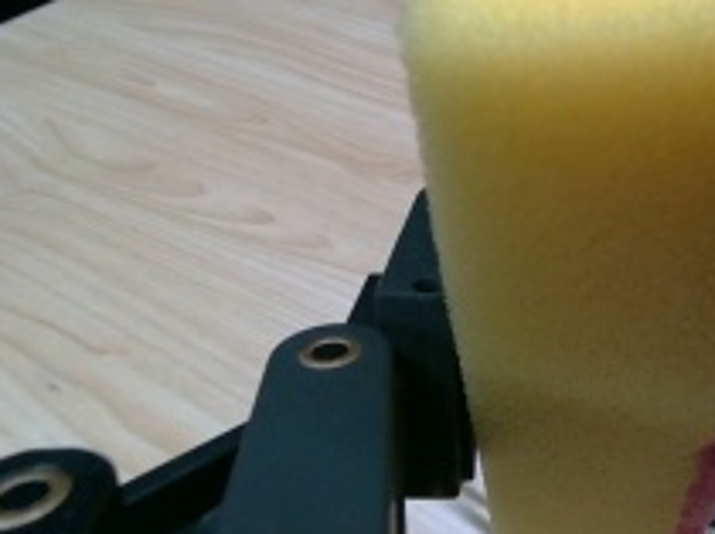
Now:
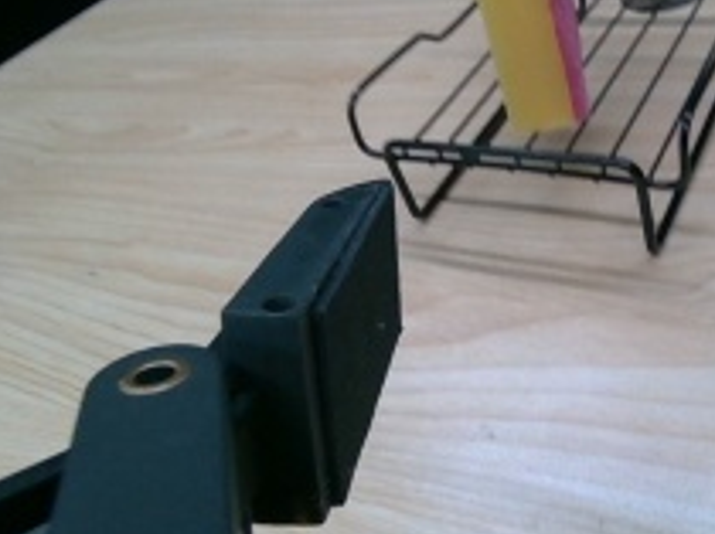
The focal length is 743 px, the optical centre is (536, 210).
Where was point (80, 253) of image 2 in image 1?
[43, 345]
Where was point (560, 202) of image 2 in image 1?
hidden
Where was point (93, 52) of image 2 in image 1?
[118, 35]
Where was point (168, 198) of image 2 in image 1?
[163, 295]
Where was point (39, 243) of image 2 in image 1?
out of view
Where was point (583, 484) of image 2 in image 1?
out of view
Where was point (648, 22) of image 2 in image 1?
out of view
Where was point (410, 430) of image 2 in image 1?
out of view
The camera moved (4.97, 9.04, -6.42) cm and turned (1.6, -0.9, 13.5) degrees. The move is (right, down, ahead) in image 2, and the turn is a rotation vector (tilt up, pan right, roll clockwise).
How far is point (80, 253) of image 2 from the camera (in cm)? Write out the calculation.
Match in image 1: (43, 345)
Lens distortion: small
With the camera's turn undone = (43, 345) rotated by (-1.6, 0.9, -13.5) degrees = (103, 475)
Disparity in y = 475 - 253 = 222 px
Pixels from centre = 475 - 210 = 265 px
Depth = (focal length * move down - pixels from centre * move ahead) / disparity = (743 * 9.04 - 265 * (-6.42)) / 222 = (6716.72 - (-1701.3)) / 222 = 8418.02 / 222 = 37.9 cm
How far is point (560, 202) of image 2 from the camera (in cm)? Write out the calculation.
Match in image 1: hidden, so can't triangulate
Estimated depth: about 31.4 cm
